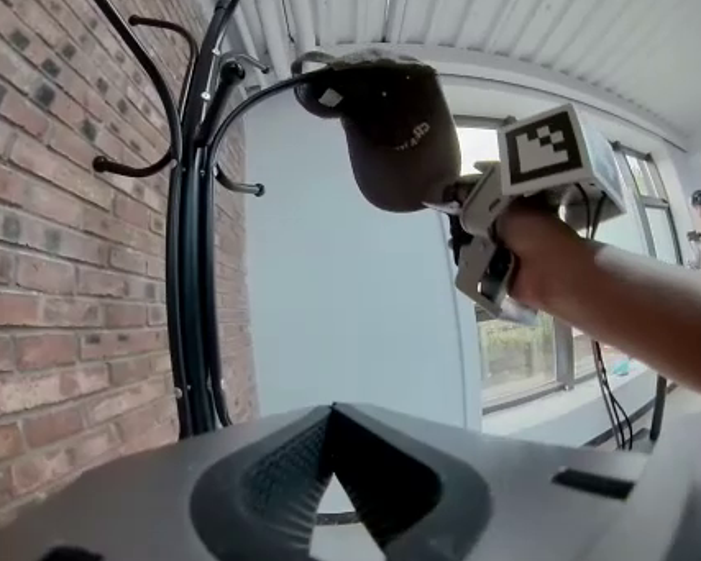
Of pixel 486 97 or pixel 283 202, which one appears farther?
pixel 486 97

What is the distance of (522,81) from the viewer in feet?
4.722

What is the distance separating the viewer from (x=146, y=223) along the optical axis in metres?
0.493

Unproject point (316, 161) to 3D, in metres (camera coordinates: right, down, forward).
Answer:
(-0.188, -0.676, 1.313)

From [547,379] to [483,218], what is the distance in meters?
2.161

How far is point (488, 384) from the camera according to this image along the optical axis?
1.558m

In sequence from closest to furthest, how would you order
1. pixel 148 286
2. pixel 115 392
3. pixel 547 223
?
pixel 547 223 → pixel 115 392 → pixel 148 286

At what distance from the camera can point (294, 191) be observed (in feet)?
4.208

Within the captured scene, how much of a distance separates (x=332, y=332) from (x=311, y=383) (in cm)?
27.7

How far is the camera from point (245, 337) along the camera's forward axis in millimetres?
1080

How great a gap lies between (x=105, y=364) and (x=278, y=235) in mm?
1003

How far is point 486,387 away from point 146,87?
2258 millimetres

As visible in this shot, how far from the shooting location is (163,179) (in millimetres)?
556

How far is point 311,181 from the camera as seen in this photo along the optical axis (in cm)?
129.5

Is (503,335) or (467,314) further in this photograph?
(503,335)

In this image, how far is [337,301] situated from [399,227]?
0.506 metres

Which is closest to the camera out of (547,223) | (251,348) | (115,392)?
(547,223)

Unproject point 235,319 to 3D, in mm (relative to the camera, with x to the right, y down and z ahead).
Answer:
(-498, 169, 1003)

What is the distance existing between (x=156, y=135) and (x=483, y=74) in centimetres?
209.3

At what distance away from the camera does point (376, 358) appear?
1191mm

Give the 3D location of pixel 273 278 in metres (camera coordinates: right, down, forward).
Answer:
(-0.391, -0.013, 1.217)

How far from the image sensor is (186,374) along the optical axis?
0.694 feet

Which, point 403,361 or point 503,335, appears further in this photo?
point 503,335
